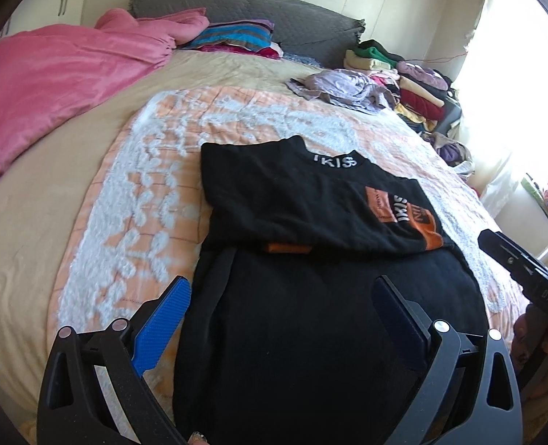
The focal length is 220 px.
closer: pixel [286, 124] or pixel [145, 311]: pixel [145, 311]
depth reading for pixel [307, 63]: 1.438 m
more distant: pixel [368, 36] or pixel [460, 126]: pixel [368, 36]
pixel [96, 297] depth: 0.139 m
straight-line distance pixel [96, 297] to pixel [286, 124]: 0.448 m
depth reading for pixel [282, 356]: 0.144 m
